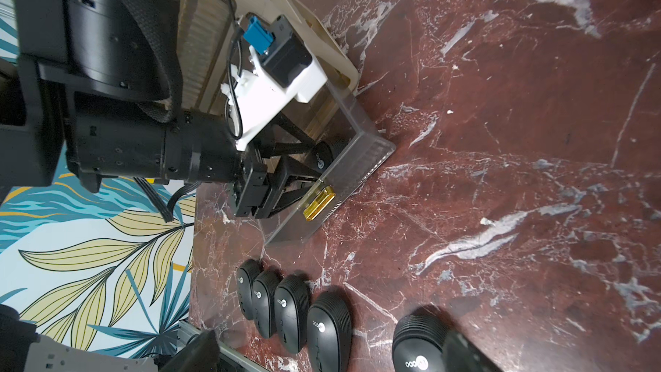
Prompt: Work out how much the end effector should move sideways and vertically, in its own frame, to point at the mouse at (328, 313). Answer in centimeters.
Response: Move the gripper 0.1cm to the left and 14.7cm down.

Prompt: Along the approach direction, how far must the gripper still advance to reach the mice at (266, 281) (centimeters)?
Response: 23.3cm from the fingertips.

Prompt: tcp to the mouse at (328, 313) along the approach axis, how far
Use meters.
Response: I'd say 0.139m.

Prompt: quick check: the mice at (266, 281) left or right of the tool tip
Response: The mice at (266, 281)? left.

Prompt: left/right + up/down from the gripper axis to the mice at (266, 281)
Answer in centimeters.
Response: The in-plane displacement from the gripper axis to the mice at (266, 281) amounts to 9.8cm to the left and 19.0cm down.

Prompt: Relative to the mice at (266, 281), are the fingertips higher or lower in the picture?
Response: In the picture, the fingertips appear lower than the mice at (266, 281).

